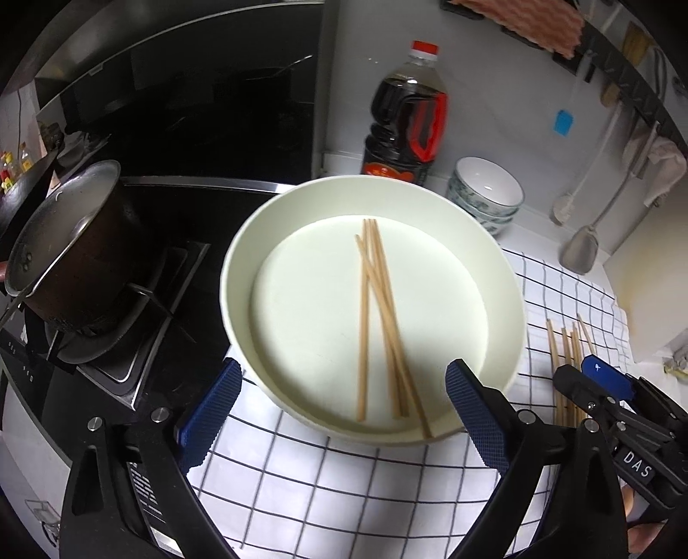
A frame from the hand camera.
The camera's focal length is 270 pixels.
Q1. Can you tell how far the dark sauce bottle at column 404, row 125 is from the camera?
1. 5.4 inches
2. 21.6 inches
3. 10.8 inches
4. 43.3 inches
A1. 3

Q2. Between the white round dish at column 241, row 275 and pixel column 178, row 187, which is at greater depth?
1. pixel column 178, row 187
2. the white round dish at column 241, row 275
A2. 1

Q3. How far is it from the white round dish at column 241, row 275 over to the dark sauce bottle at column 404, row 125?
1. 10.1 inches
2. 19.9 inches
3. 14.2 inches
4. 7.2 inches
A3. 1

